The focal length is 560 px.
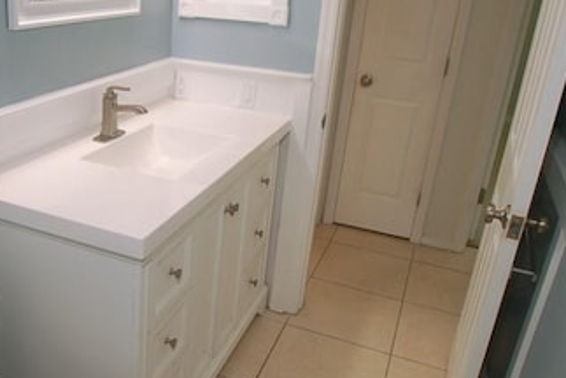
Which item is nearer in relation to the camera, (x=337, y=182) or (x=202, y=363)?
(x=202, y=363)

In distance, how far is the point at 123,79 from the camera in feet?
6.29

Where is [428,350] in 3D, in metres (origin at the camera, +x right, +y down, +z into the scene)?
(0.57, 0.66, 2.46)

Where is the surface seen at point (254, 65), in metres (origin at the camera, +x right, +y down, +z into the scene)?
(-0.12, -0.49, 2.21)

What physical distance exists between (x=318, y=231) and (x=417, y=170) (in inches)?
25.5

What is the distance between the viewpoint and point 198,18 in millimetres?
2199

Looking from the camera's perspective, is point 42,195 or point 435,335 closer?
point 42,195

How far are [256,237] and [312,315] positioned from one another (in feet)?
1.96

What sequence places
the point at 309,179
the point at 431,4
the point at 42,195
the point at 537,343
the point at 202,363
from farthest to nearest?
the point at 431,4, the point at 309,179, the point at 202,363, the point at 537,343, the point at 42,195

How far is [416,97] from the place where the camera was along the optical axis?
3105 millimetres

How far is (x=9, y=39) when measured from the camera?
4.58 feet

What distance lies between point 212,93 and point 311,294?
109 cm

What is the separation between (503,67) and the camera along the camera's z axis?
2.95m

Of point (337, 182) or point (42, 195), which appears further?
point (337, 182)

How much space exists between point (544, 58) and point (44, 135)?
1322 millimetres

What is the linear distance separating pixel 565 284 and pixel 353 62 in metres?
1.96

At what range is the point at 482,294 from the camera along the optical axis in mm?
1604

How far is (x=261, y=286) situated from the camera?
8.05 ft

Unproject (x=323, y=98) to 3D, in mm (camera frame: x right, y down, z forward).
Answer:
(142, -348, 2189)

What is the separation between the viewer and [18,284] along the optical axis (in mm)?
1339

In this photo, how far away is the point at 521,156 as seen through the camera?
1435 millimetres

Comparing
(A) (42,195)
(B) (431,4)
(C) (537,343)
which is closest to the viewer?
(A) (42,195)

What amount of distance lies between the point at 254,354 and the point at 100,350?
1014 millimetres
